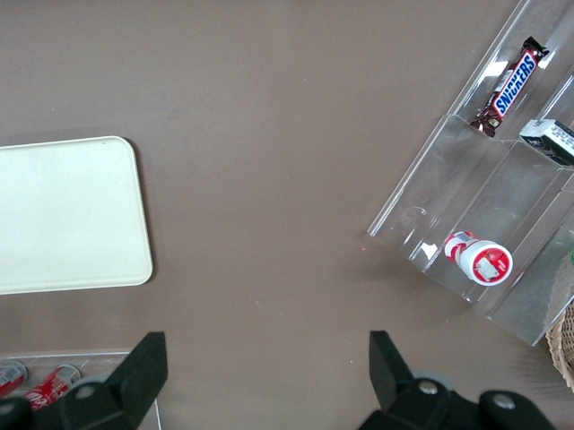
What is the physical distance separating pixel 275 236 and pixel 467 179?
324 millimetres

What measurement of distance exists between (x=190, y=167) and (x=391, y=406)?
55.5 centimetres

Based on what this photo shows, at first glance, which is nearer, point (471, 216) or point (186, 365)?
point (471, 216)

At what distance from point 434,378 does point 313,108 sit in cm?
51.2

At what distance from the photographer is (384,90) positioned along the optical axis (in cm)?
55.9

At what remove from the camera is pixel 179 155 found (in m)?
0.595

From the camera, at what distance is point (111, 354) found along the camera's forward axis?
67.1 centimetres

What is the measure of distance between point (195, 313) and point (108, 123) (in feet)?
1.176

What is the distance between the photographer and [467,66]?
54.5cm

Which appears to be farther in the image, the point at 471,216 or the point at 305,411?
the point at 305,411

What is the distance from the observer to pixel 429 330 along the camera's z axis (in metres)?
0.623

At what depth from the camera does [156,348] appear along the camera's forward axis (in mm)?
131

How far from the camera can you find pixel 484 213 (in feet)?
1.896

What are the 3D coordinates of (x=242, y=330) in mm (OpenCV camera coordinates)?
(-90, 213, 642)

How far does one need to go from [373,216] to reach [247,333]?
1.008 ft

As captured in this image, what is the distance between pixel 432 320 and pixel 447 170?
259 millimetres

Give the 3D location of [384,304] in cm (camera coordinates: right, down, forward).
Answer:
(16.0, 16.0, 61.9)

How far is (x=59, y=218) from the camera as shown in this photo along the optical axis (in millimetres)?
624

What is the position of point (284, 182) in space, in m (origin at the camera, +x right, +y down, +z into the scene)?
(-0.013, -0.050, 0.593)

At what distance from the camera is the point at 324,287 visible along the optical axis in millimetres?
619

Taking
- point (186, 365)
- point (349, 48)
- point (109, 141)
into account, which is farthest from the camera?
point (186, 365)

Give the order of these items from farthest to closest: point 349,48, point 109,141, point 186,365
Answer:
point 186,365, point 109,141, point 349,48

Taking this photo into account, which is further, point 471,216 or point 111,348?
point 111,348
